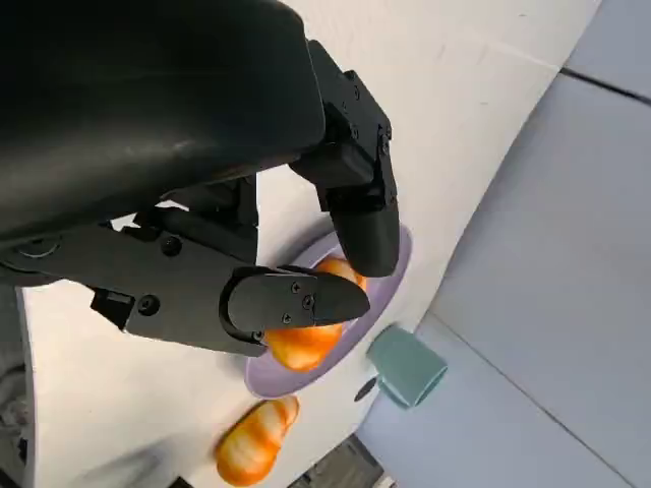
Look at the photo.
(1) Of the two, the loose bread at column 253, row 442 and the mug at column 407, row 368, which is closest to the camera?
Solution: The loose bread.
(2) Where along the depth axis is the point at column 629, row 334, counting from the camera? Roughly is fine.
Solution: 0.46 metres.
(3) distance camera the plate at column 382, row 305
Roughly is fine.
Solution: 0.42 metres.
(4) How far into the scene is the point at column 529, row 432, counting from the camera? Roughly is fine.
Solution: 0.56 metres.
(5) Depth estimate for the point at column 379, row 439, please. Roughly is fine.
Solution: 0.78 metres.
